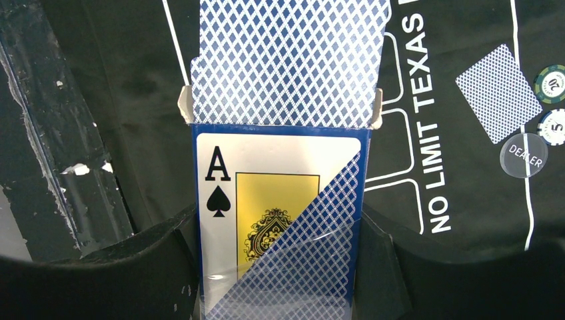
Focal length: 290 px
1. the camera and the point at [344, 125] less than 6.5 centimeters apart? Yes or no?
no
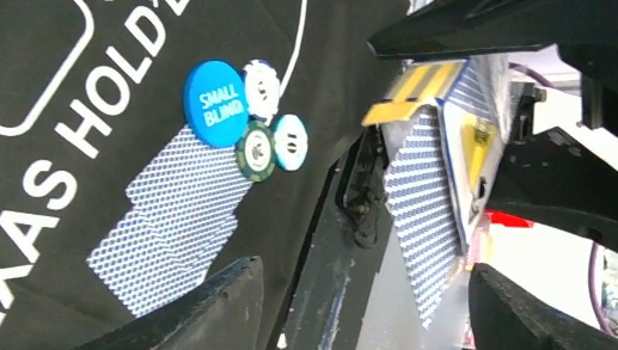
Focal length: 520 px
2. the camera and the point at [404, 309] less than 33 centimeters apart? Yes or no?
no
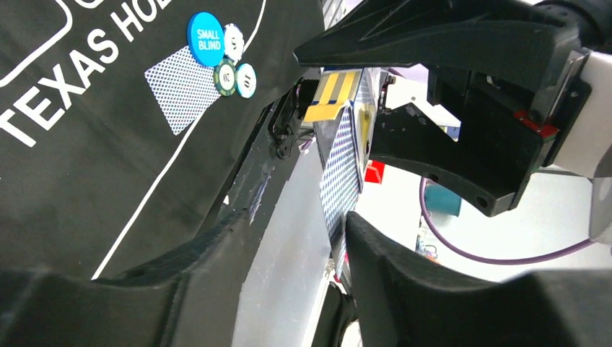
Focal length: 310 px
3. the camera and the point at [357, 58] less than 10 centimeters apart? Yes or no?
no
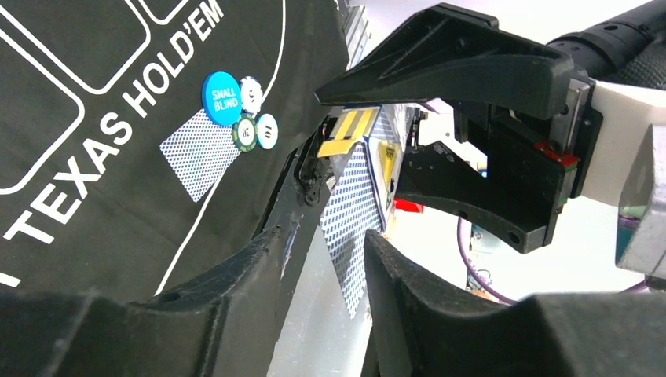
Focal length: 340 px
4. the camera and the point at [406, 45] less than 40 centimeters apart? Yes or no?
yes
